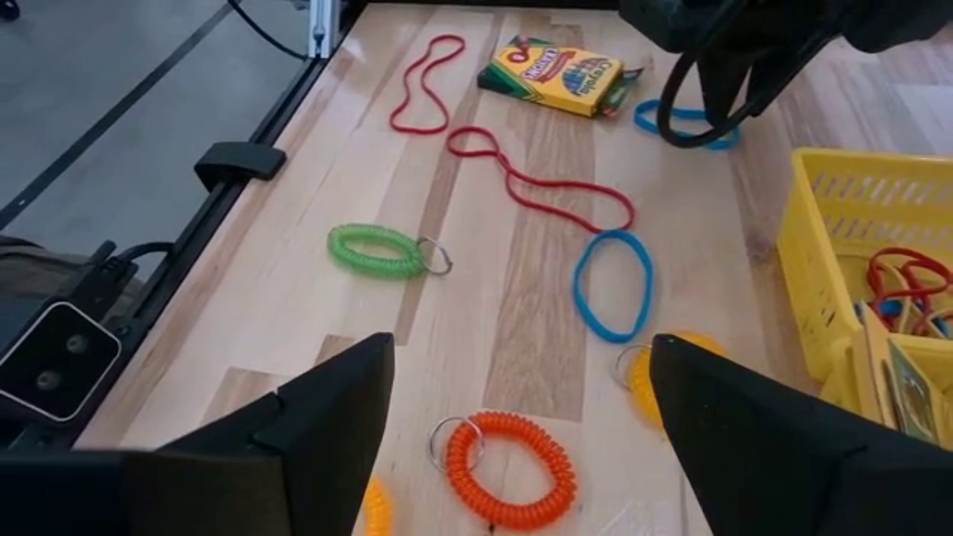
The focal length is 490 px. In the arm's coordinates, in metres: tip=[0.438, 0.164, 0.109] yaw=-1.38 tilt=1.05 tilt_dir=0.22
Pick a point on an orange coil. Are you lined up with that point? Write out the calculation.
Orange coil: pixel (541, 511)
Where the gripper would land, going straight down: (518, 497)
Error right in the picture ~ 0.008 m
Error up in the picture ~ -0.006 m
Picture right, in the arm's axes = (cos(yaw), sin(yaw)) = (cos(-1.38), sin(-1.38)) = (0.190, -0.982)
Picture up, in the arm's axes = (-sin(yaw), cos(yaw)) = (0.982, 0.190)
Move = error right * picture right + error up * picture up = 0.008 * (0.190, -0.982) + (-0.006) * (0.982, 0.190) = (-0.004, -0.009) m
Goal = tip + move = (0.438, 0.164) + (-0.004, -0.009) = (0.434, 0.155) m
Length of the move = sqrt((-0.004)**2 + (-0.009)**2) = 0.010 m
Lined up (within 0.02 m)? 0.010 < 0.02, so yes
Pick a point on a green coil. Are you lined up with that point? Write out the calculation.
Green coil: pixel (395, 268)
Where the gripper would land, going straight down: (518, 497)
Error right in the picture ~ -0.063 m
Error up in the picture ~ 0.120 m
Picture right, in the arm's axes = (cos(yaw), sin(yaw)) = (cos(-1.38), sin(-1.38)) = (0.190, -0.982)
Picture up, in the arm's axes = (-sin(yaw), cos(yaw)) = (0.982, 0.190)
Move = error right * picture right + error up * picture up = -0.063 * (0.190, -0.982) + 0.120 * (0.982, 0.190) = (0.106, 0.085) m
Goal = tip + move = (0.438, 0.164) + (0.106, 0.085) = (0.544, 0.249) m
Length of the move = sqrt(0.106**2 + 0.085**2) = 0.136 m
Lined up (within 0.02 m)? 0.136 >= 0.02, so no
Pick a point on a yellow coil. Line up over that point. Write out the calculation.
Yellow coil: pixel (636, 389)
Where the gripper would land, going straight down: (518, 497)
Error right in the picture ~ 0.057 m
Error up in the picture ~ 0.045 m
Picture right, in the arm's axes = (cos(yaw), sin(yaw)) = (cos(-1.38), sin(-1.38)) = (0.190, -0.982)
Picture up, in the arm's axes = (-sin(yaw), cos(yaw)) = (0.982, 0.190)
Move = error right * picture right + error up * picture up = 0.057 * (0.190, -0.982) + 0.045 * (0.982, 0.190) = (0.055, -0.047) m
Goal = tip + move = (0.438, 0.164) + (0.055, -0.047) = (0.493, 0.117) m
Length of the move = sqrt(0.055**2 + (-0.047)**2) = 0.072 m
Lined up to begin with (within 0.02 m)? 0.072 >= 0.02, so no
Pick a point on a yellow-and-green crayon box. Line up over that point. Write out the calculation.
Yellow-and-green crayon box: pixel (560, 76)
Where the gripper would land, going straight down: (518, 497)
Error right in the picture ~ 0.047 m
Error up in the picture ~ 0.293 m
Picture right, in the arm's axes = (cos(yaw), sin(yaw)) = (cos(-1.38), sin(-1.38)) = (0.190, -0.982)
Picture up, in the arm's axes = (-sin(yaw), cos(yaw)) = (0.982, 0.190)
Move = error right * picture right + error up * picture up = 0.047 * (0.190, -0.982) + 0.293 * (0.982, 0.190) = (0.297, 0.010) m
Goal = tip + move = (0.438, 0.164) + (0.297, 0.010) = (0.735, 0.174) m
Length of the move = sqrt(0.297**2 + 0.010**2) = 0.297 m
Lined up to begin with (within 0.02 m)? 0.297 >= 0.02, so no
